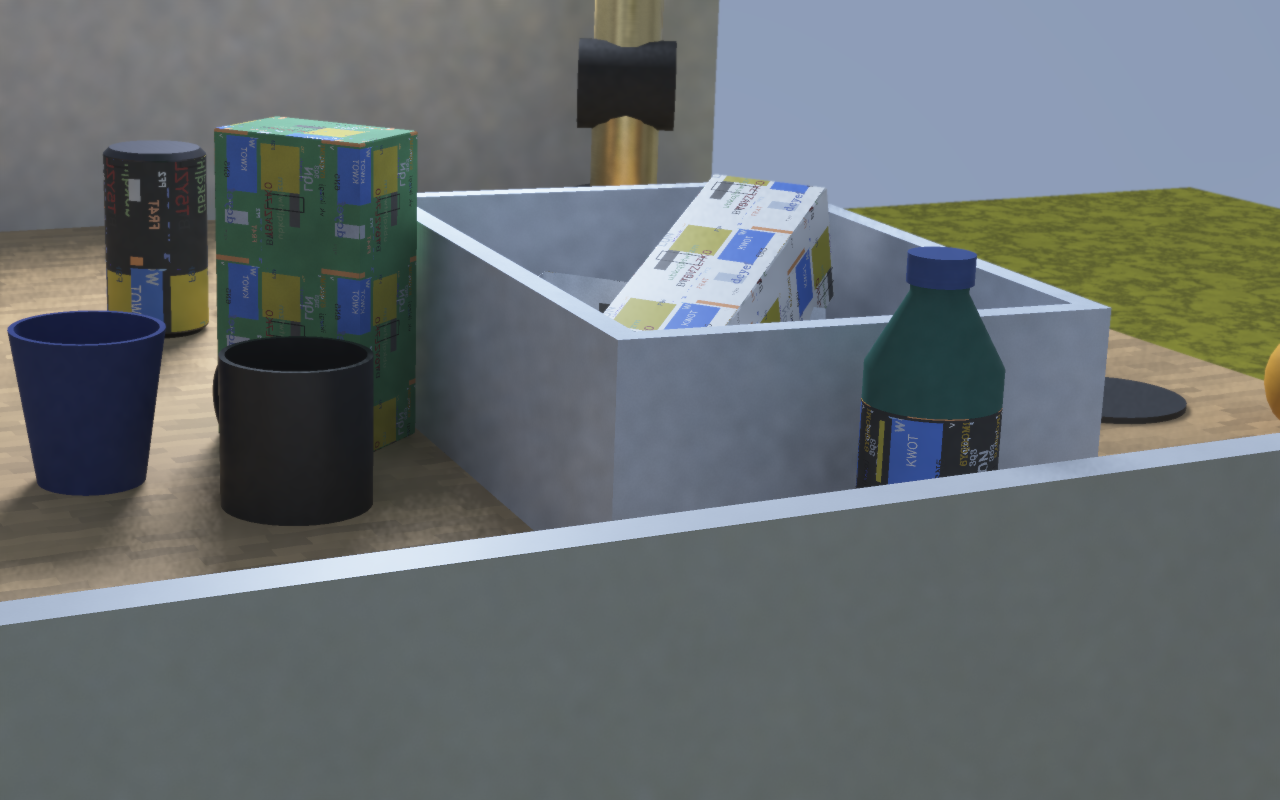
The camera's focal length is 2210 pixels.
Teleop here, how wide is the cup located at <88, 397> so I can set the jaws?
Approx. 66 mm
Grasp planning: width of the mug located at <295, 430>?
Approx. 75 mm
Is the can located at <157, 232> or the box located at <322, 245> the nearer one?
The box
